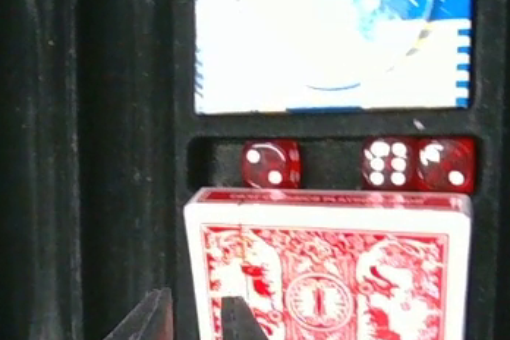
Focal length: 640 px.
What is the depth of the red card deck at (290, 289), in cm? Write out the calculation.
Physical size ≈ 9.0 cm
Opposite edges: (194, 287), (465, 295)
Apparent size = √((465 - 194)² + (295 - 287)²) = 271 px
Distance = focal length · physical size / apparent size = 640 · 9.0 / 271 = 21.3 cm
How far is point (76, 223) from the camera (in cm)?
24.9
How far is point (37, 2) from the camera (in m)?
0.26
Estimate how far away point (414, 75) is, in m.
0.20
